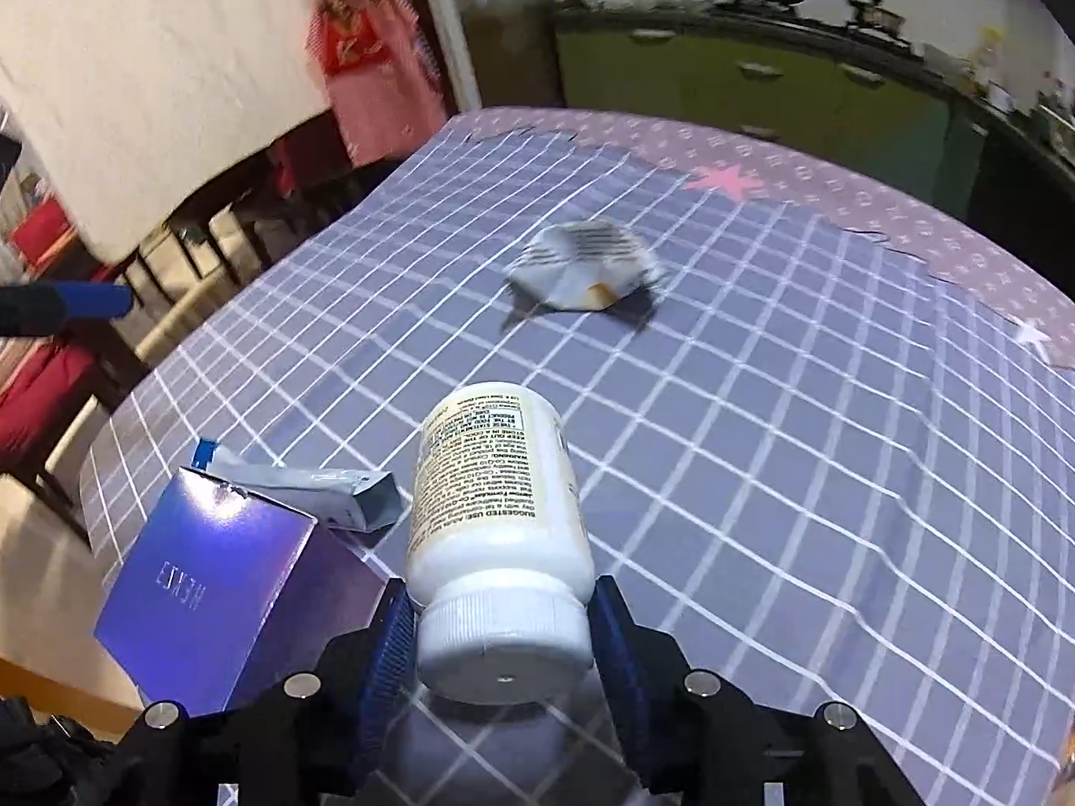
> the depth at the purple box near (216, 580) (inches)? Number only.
4.8
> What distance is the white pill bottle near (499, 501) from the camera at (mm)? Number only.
112
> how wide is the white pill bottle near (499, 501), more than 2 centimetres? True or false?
True.
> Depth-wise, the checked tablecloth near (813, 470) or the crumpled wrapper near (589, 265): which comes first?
checked tablecloth
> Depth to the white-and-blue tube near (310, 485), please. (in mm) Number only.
169
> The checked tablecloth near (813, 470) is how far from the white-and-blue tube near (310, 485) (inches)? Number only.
7.5
